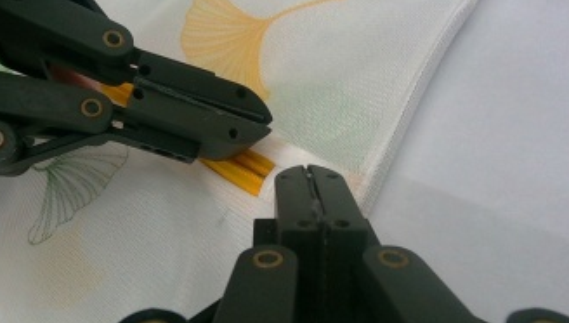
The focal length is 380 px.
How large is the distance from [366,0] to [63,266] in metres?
0.147

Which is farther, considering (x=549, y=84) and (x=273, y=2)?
(x=273, y=2)

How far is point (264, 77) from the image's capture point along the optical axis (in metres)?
0.134

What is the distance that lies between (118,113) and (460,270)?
0.094 metres

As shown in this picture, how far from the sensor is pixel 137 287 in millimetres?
123

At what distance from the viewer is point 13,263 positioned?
150 millimetres

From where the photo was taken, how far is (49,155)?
0.306ft

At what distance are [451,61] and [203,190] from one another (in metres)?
0.086

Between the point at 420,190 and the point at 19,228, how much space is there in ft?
0.523

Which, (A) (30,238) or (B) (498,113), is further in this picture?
(A) (30,238)

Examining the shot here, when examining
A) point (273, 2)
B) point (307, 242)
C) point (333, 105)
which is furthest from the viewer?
point (273, 2)

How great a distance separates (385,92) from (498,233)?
4.9cm

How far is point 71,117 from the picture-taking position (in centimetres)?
8.8

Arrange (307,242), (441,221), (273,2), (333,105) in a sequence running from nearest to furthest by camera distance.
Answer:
(307,242)
(441,221)
(333,105)
(273,2)

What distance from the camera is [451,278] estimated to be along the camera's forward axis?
0.091 metres

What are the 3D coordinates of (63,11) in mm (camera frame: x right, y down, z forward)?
(-54, -37, 92)

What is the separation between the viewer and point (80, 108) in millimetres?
89

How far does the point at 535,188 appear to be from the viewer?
9.3 cm

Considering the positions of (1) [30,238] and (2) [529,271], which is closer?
(2) [529,271]

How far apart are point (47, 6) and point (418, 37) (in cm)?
10.2

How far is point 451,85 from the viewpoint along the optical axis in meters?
0.109

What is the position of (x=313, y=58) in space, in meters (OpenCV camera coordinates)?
(0.010, -0.035, 0.129)

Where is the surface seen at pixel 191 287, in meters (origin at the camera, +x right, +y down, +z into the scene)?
(-0.027, 0.037, 0.108)
